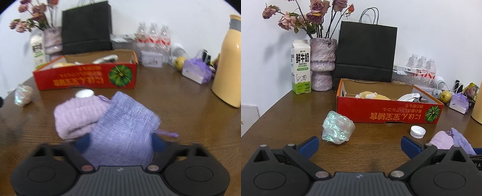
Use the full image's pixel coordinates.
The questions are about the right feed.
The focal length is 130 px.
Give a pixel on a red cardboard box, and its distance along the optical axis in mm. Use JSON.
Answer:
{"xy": [388, 111], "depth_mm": 335}

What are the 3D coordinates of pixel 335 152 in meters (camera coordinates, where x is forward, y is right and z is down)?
(0.227, -0.050, 0.104)

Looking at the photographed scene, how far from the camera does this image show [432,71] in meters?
0.663

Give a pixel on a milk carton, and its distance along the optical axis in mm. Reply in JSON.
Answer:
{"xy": [301, 67], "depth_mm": 482}

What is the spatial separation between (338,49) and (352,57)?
6.8 cm

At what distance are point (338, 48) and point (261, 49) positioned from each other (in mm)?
509

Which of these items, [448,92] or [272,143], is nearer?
[272,143]

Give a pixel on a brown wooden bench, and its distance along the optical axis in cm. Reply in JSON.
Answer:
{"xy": [274, 128], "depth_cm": 26.5}

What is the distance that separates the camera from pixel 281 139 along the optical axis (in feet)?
0.765

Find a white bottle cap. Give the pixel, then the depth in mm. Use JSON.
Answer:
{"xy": [417, 131], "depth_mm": 292}

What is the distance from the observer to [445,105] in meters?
0.569

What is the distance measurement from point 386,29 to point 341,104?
0.404m

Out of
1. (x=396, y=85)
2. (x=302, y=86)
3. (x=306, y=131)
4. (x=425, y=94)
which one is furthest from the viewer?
(x=396, y=85)

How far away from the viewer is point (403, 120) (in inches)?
13.85

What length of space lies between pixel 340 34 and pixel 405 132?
0.460 m

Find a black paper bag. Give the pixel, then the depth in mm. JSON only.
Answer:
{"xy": [366, 54], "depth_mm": 542}

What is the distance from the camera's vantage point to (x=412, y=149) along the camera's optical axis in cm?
10.7

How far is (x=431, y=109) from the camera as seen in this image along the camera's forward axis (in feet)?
1.140

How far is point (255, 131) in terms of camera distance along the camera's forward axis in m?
0.234

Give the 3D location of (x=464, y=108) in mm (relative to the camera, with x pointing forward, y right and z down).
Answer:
(481, 510, 43)

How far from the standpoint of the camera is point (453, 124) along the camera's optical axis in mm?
381

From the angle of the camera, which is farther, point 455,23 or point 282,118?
point 455,23
